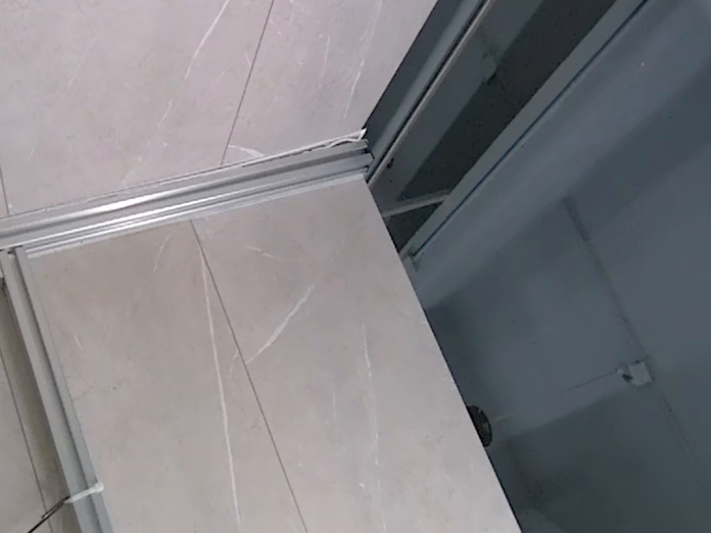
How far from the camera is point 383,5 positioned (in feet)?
2.375

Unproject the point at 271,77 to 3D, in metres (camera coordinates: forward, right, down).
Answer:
(0.734, -0.093, -0.179)

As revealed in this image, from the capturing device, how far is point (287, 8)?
2.159 feet

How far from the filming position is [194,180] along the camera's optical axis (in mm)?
832

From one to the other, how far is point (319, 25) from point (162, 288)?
0.316 meters

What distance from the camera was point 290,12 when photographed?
2.191ft

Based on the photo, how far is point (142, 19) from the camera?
58.1 cm

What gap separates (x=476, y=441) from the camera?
33.47 inches

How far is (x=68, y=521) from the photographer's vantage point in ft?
2.093

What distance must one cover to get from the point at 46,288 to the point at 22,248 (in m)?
0.048

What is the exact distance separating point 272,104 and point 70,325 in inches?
12.58

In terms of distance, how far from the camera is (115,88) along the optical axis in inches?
24.98

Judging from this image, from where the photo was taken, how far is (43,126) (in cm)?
62.8

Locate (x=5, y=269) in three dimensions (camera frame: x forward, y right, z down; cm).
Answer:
(70.3, -38.1, 0.1)

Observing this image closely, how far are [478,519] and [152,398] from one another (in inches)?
15.85

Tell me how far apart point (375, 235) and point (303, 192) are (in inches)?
4.24

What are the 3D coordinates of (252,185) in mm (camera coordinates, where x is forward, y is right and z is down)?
(871, -134, -92)
